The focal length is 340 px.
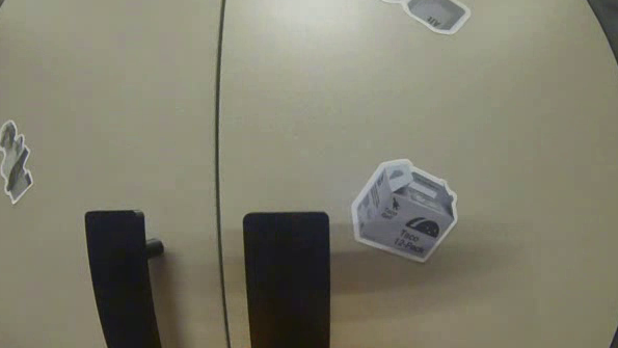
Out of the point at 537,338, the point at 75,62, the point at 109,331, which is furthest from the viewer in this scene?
the point at 75,62

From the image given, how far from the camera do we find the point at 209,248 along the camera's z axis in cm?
15.1

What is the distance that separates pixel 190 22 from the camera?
164mm

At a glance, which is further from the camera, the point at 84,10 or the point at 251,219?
the point at 84,10

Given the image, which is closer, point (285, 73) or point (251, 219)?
point (251, 219)

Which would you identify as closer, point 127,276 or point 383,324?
point 127,276

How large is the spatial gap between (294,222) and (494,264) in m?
0.11

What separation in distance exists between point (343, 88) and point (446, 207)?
0.261 ft

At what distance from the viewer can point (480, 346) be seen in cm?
13.9

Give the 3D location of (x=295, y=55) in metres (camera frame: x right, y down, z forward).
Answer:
(-0.006, -0.068, 0.158)

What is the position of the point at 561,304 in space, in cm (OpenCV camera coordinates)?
(14.8, 7.8, 13.7)

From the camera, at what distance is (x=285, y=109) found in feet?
0.51

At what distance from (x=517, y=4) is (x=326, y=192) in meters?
0.18

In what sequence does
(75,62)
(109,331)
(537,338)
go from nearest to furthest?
1. (109,331)
2. (537,338)
3. (75,62)

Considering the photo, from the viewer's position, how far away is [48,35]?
17.3 cm

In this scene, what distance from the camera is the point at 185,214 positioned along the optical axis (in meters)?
0.15

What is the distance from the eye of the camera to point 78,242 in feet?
0.51

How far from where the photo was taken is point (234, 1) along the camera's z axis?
0.537ft

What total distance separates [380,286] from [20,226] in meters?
0.23

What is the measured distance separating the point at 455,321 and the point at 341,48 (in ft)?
0.54

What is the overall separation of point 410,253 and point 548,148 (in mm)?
102

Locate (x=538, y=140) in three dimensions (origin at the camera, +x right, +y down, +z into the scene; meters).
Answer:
(0.121, -0.024, 0.147)

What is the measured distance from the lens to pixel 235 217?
152 millimetres
